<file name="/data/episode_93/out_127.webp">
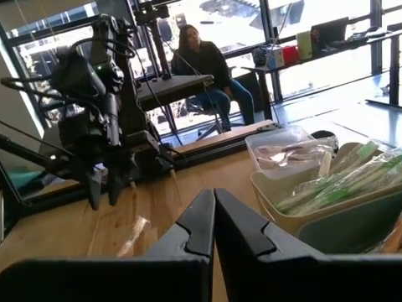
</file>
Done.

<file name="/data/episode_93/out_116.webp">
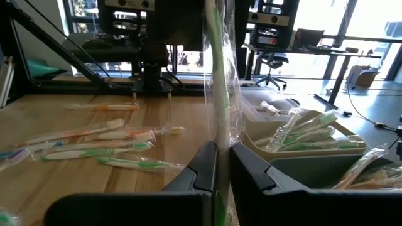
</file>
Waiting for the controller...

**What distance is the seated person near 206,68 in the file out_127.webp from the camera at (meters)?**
2.70 m.

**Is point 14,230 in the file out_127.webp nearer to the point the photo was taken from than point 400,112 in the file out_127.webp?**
Yes.

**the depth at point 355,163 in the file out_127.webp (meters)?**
0.41 m.

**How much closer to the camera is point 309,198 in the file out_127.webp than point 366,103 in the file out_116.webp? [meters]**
2.69 m.

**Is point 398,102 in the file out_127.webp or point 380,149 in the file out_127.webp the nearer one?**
Point 380,149 in the file out_127.webp.

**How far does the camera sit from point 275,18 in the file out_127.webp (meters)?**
3.41 m.

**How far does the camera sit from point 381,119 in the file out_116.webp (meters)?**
2.58 m.

